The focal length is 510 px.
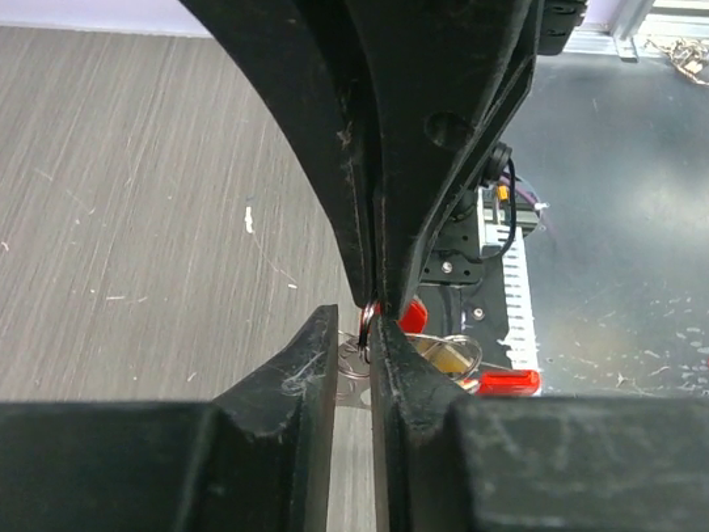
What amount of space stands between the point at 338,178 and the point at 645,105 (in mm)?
656

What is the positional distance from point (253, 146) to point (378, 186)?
501mm

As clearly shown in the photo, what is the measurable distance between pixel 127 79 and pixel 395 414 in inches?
26.54

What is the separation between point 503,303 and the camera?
49.5 cm

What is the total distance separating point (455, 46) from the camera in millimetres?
66

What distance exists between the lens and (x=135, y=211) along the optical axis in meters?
0.540

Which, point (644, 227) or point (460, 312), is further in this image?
point (644, 227)

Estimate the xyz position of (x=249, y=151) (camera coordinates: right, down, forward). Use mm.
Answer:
(-119, -130, 580)

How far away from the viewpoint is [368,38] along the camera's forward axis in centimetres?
6.9

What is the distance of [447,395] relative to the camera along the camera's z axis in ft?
0.280

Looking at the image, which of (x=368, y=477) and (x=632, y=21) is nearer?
(x=368, y=477)

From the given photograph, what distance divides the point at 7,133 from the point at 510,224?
1.891 ft

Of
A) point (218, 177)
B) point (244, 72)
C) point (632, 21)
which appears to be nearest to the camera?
point (244, 72)

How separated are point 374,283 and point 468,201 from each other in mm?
399

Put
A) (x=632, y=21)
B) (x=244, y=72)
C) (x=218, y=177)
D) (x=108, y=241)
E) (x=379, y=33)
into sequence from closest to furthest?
(x=379, y=33), (x=244, y=72), (x=108, y=241), (x=218, y=177), (x=632, y=21)

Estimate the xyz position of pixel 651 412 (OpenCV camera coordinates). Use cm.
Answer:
(2.0, 1.0, 3.4)

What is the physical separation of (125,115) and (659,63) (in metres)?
0.680

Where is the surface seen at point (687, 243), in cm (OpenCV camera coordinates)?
(35.0, -2.4, 53.1)

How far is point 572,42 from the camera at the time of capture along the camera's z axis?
67.1cm

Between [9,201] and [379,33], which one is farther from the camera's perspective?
[9,201]

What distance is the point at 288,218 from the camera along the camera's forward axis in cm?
53.9

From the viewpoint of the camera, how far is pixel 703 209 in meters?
0.552

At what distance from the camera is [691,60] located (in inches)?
25.79
